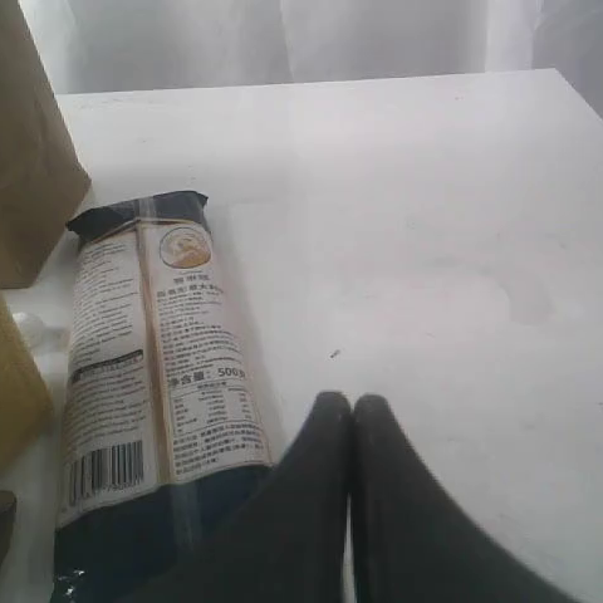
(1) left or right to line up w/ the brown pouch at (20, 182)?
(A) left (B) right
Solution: A
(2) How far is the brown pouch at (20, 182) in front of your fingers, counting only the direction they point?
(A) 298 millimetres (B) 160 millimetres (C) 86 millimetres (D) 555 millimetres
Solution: A
